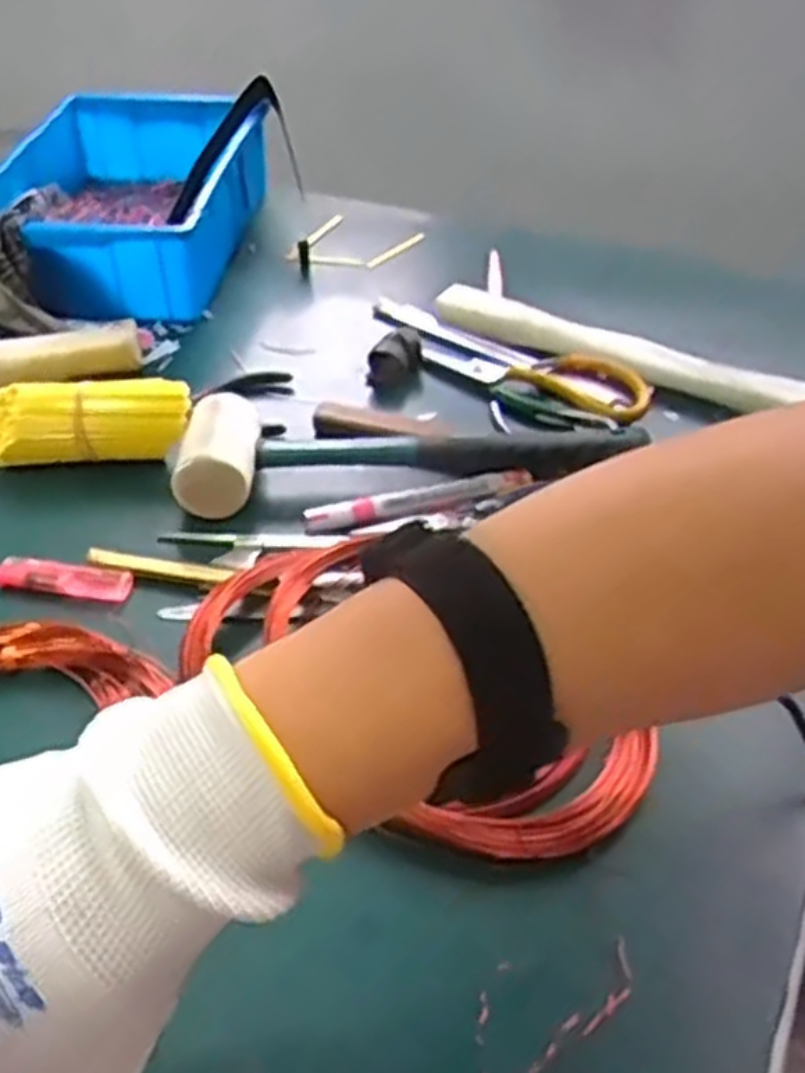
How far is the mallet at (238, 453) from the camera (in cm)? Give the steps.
Endpoints: (173, 446), (646, 444)
Real span ≈ 30.0 cm
Span in pixels = √((646 - 173)² + (446 - 444)²) = 473 px
Focal length ≈ 1030 px
Distance = focal length × real span / span in pixels = 1030 × 30.0 / 473 = 65.3 cm
